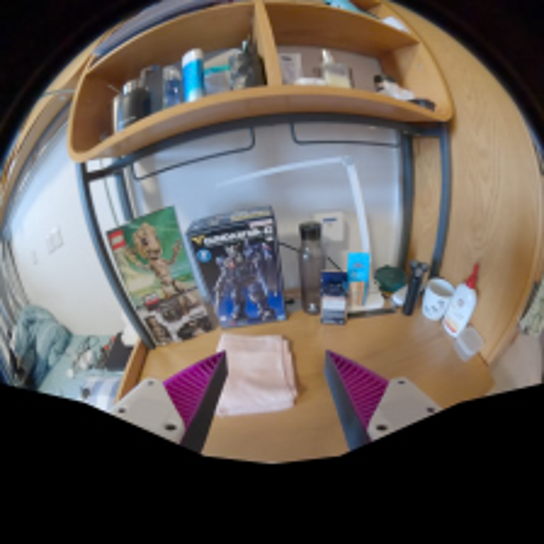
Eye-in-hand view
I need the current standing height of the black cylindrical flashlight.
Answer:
6.4 inches
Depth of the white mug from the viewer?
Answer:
17.3 inches
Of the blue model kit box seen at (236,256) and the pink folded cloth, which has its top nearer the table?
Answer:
The pink folded cloth
